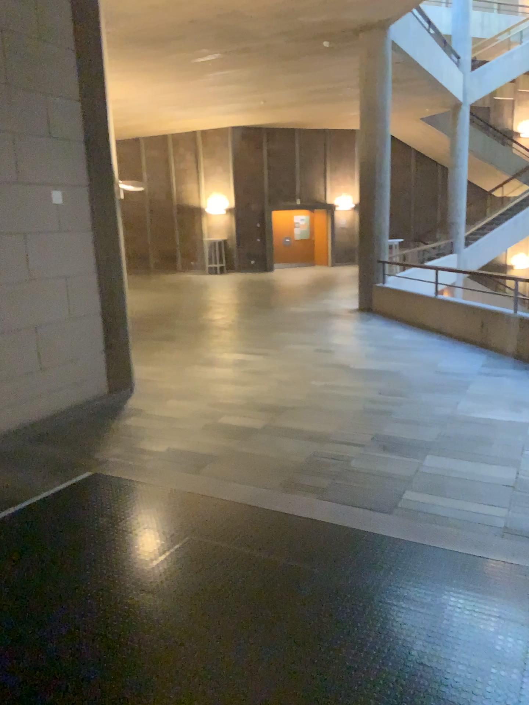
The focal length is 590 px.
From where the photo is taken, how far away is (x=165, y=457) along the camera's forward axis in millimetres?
4277

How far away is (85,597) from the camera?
8.43 feet

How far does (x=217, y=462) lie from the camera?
13.6ft

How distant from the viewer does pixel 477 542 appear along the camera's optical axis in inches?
120

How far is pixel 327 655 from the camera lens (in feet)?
7.25

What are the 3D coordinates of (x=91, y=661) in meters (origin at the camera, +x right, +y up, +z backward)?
(-0.64, -1.17, -2.18)

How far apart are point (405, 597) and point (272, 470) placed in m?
1.57

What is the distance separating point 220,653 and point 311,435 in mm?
2528

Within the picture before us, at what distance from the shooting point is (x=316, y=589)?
2.63m

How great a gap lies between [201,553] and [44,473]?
166 cm

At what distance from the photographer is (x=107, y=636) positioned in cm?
233

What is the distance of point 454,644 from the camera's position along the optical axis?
7.43 feet

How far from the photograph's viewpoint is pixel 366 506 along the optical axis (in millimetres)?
3465

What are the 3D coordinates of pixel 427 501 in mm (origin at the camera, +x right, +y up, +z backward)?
(973, -931, -3514)

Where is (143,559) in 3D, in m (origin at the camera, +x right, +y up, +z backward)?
(-0.59, -1.05, -2.89)
